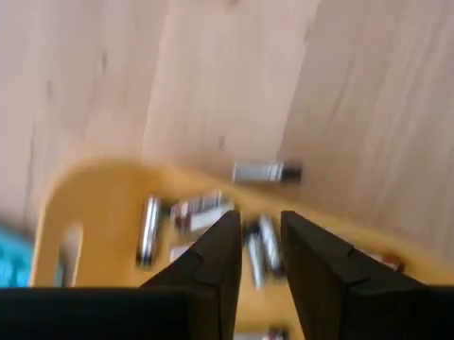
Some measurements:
How far is it from the fingertips to the yellow tray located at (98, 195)?
1) 27 mm
2) 120 mm
3) 57 mm
-> 2
how far is the hand from the small battery located at (284, 173) at the finger tips
1) 19 mm
2) 92 mm
3) 42 mm
4) 200 mm
-> 2
